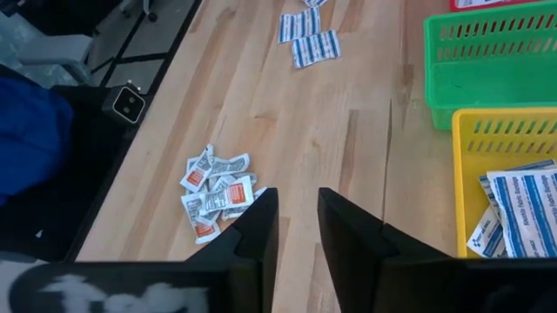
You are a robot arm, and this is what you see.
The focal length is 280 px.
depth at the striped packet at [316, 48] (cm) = 39
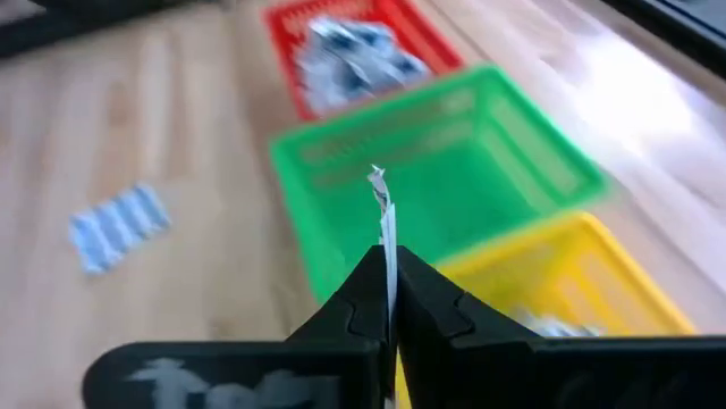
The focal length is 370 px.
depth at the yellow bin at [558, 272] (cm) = 19
